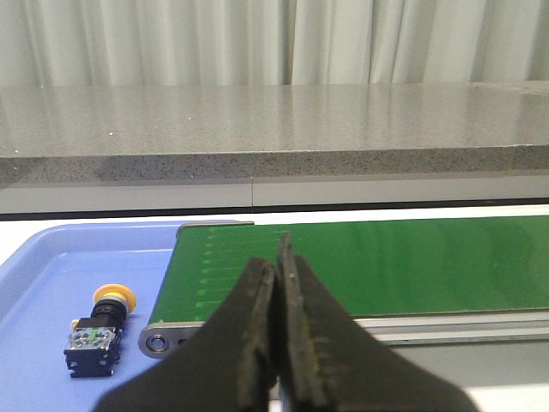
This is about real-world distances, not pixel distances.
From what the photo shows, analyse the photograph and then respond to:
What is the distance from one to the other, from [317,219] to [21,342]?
363 millimetres

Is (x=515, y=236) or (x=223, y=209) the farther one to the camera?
(x=223, y=209)

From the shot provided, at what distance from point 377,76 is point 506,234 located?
85.0 centimetres

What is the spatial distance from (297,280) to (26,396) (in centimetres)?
32.2

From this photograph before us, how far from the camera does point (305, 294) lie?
0.289 ft

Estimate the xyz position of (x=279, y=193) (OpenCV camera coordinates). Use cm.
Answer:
(0.6, 0.7, 60.4)

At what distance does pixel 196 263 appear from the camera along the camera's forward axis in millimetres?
363

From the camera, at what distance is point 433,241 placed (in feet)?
1.296

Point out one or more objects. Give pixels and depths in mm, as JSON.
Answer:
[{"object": "button", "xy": [101, 330], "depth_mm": 340}, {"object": "green conveyor belt", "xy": [386, 258], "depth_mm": 368}, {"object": "blue tray", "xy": [43, 284], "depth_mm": 447}]

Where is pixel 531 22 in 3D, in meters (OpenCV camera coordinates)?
(0.672, -0.436, 1.119)

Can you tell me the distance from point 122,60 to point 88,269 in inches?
31.85

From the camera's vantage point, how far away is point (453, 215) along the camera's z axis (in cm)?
59.5

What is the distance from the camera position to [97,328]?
1.116 feet

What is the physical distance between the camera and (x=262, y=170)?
23.08 inches

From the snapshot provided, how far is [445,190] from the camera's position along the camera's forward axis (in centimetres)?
61.8

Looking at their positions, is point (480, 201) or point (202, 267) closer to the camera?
point (202, 267)

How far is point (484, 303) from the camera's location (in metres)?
0.310
